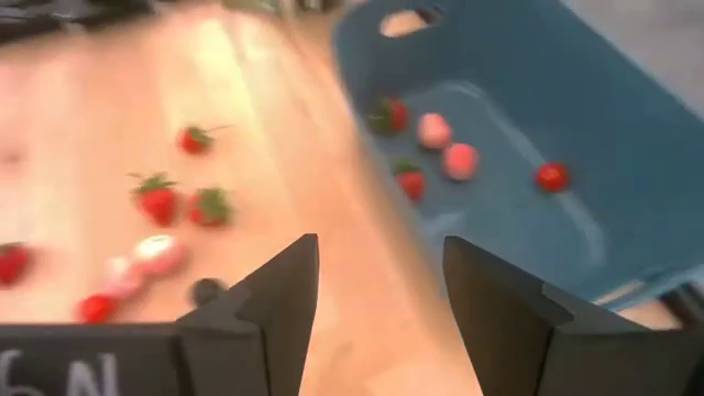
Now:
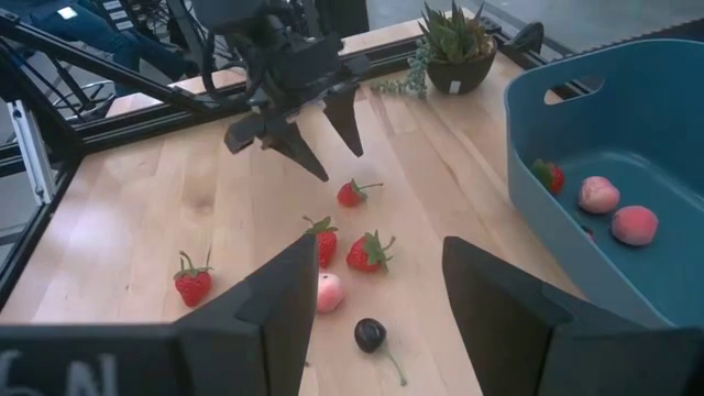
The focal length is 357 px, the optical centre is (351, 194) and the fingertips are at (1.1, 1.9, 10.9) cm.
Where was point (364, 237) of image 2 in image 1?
[203, 192]
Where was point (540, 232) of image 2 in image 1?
[376, 173]
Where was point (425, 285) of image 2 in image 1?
[270, 232]
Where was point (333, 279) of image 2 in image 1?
[169, 241]
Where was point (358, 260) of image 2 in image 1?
[197, 217]
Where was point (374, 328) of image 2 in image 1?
[210, 287]
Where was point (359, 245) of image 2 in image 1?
[199, 201]
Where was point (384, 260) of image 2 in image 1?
[227, 213]
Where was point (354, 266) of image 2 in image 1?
[197, 222]
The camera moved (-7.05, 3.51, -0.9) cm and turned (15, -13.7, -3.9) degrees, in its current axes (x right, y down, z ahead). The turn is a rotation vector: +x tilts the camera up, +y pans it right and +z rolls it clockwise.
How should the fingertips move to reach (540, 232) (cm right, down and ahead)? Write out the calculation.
In image 1: (376, 173)
Lens distortion: small
Corrected for the turn = (376, 173) rotated by (-15, 13.7, 3.9) degrees = (465, 274)
Disparity in x = 465 - 540 = -75 px
Pixels from centre = 465 - 351 = 114 px
Depth = (focal length * move right - pixels from centre * move ahead) / disparity = (357 * (-7.05) - 114 * (-0.9)) / (-75) = (-2516.85 - (-102.6)) / (-75) = -2414.25 / (-75) = 32.2 cm
Right of the camera = (x - centre x) * depth / focal length = (540 - 351) * 32.2 / 357 = 17.0 cm
Down from the camera = (y - centre y) * depth / focal length = (232 - 194) * 32.2 / 357 = 3.4 cm
From the fingertips = (right, down, depth) - fingertips = (17.0, 3.4, 32.2) - (1.1, 1.9, 10.9) = (15.9, 1.5, 21.3) cm
Between the fingers? no
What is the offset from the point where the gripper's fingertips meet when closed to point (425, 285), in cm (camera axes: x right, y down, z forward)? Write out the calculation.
In image 1: (270, 232)
Lens distortion: small
Corrected for the turn = (270, 232) rotated by (-15, 13.7, 3.9) degrees = (349, 326)
Disparity in x = 349 - 425 = -76 px
Pixels from centre = 349 - 351 = -2 px
Depth = (focal length * move right - pixels from centre * move ahead) / disparity = (357 * (-7.05) - (-2) * (-0.9)) / (-76) = (-2516.85 - 1.8) / (-76) = -2518.65 / (-76) = 33.1 cm
Right of the camera = (x - centre x) * depth / focal length = (425 - 351) * 33.1 / 357 = 6.9 cm
Down from the camera = (y - centre y) * depth / focal length = (285 - 194) * 33.1 / 357 = 8.4 cm
From the fingertips = (right, down, depth) - fingertips = (6.9, 8.4, 33.1) - (1.1, 1.9, 10.9) = (5.8, 6.5, 22.2) cm
Between the fingers? no
